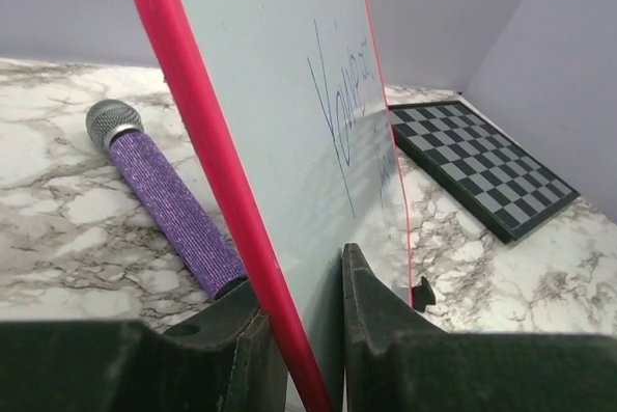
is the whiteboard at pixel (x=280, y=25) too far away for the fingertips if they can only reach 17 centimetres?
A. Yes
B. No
B
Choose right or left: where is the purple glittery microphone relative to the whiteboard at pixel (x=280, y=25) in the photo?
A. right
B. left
B
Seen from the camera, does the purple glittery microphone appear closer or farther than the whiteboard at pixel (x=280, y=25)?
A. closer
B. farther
B
